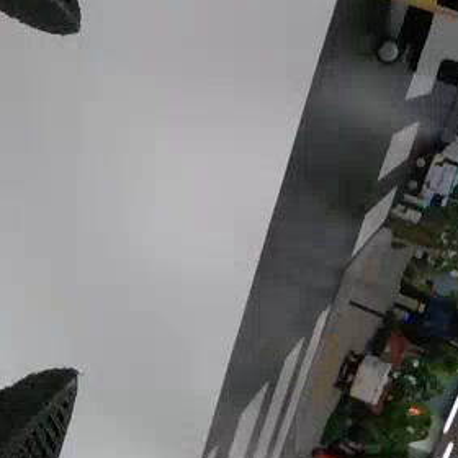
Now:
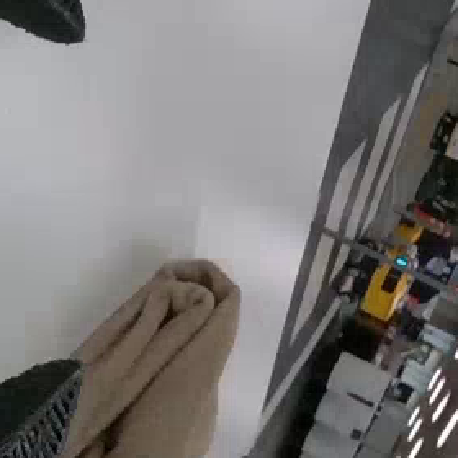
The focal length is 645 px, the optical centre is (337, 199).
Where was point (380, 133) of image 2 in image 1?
[282, 376]
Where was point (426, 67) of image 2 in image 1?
[328, 310]
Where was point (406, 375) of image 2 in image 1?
out of view
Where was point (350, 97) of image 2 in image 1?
[252, 342]
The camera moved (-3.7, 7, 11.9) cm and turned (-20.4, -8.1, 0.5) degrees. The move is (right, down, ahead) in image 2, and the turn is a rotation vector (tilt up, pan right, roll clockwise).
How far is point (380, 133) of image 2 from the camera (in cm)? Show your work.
In image 1: (282, 376)
Lens distortion: small
Corrected for the turn = (282, 376) rotated by (20.4, 8.1, -0.5) degrees = (375, 142)
Parallax in y = 142 − 133 = 9 px, too small to triangulate
Depth ≈ 591.8 cm
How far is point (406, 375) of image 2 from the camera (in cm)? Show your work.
In image 1: out of view, so can't triangulate
Depth ≈ 1088.5 cm
